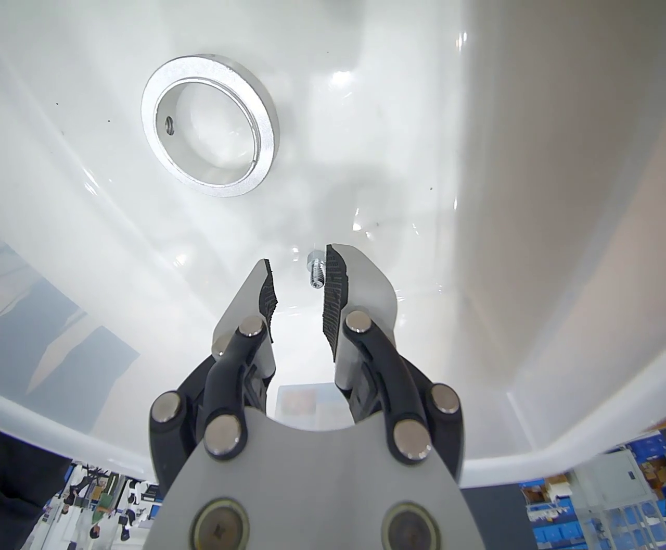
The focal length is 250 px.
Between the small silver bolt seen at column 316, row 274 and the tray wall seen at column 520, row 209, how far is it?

9.4 cm

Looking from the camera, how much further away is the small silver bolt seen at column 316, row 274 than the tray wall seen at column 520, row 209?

5.6 cm

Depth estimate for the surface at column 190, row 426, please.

6.6 cm

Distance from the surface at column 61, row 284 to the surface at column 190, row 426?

17.7 cm

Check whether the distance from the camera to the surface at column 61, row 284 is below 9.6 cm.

no

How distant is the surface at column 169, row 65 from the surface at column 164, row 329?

18.4 cm

